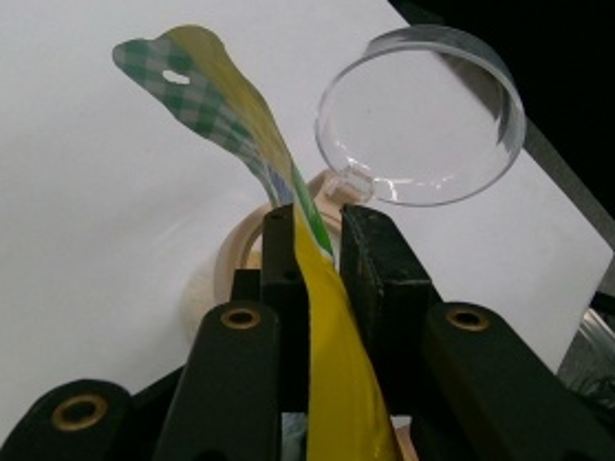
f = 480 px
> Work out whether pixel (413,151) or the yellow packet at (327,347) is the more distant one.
Pixel (413,151).
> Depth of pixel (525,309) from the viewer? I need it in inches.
About 15.5 inches.
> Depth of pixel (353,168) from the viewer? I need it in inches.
About 8.7 inches.
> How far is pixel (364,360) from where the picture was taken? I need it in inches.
About 3.1 inches.
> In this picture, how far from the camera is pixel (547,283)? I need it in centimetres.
About 41.3 centimetres.
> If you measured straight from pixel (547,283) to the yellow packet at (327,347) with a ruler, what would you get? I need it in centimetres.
About 38.9 centimetres.
